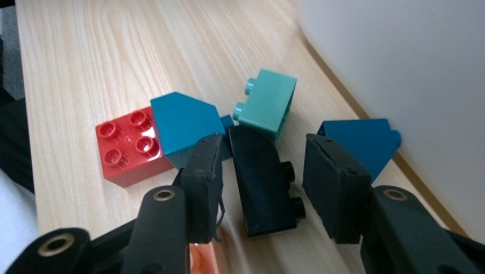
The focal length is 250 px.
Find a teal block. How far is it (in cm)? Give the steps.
Position in the image: (260, 114)
Endpoints: (248, 97), (288, 111)
Size in pixels = √((288 - 248)² + (111 - 97)²) = 42 px
Actual size ≈ 2.0 cm
Depth = focal length × actual size / size in pixels = 250 × 2.0 / 42 = 11.9 cm
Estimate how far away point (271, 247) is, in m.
0.118
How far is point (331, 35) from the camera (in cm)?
13.4
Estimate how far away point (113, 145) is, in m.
0.124
